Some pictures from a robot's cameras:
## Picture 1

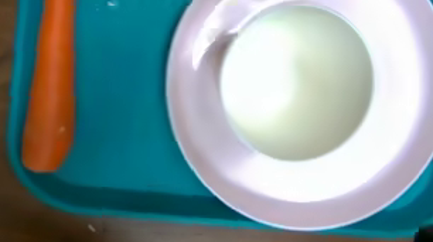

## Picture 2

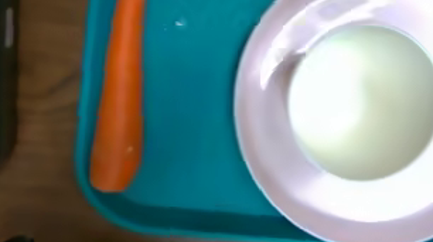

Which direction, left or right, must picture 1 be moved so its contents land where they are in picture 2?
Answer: Right
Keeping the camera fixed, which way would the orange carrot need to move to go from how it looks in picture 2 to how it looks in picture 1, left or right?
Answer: Left
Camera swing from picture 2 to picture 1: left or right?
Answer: Right
